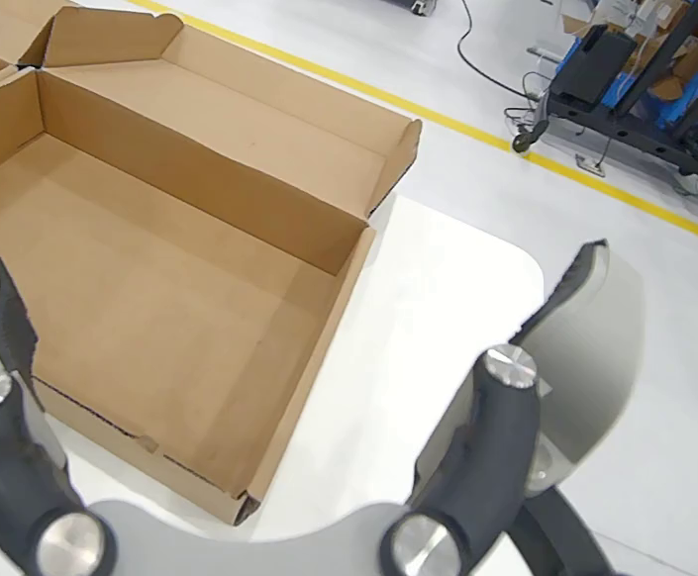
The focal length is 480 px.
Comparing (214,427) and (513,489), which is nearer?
(513,489)

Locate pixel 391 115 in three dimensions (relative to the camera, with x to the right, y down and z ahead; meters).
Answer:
(0.046, -0.203, 0.554)

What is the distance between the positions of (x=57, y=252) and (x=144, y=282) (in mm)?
71

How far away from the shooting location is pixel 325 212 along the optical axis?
1.224 ft

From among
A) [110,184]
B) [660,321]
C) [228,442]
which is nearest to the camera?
[228,442]

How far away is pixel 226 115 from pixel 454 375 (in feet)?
1.038

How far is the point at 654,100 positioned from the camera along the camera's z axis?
2.245m

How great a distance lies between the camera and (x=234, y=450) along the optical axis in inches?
11.97

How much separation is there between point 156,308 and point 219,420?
0.095 meters

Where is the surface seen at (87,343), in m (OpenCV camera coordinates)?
(-0.179, 0.040, 0.305)

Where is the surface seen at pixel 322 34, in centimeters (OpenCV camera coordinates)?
(-13.4, -121.9, 216.4)

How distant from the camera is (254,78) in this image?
542 millimetres

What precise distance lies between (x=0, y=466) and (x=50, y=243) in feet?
1.078

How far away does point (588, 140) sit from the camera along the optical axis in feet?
7.251

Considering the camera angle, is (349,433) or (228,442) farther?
(349,433)

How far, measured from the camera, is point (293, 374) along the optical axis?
34.9 centimetres

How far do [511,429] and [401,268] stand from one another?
0.376 metres

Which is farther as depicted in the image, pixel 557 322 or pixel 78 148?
pixel 78 148

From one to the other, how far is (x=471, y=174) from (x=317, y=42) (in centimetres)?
100.0

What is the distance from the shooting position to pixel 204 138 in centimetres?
37.1

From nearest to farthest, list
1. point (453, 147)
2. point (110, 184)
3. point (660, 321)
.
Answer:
point (110, 184) < point (660, 321) < point (453, 147)

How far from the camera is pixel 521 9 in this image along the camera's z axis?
10.497ft

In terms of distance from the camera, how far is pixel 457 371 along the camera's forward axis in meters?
0.406
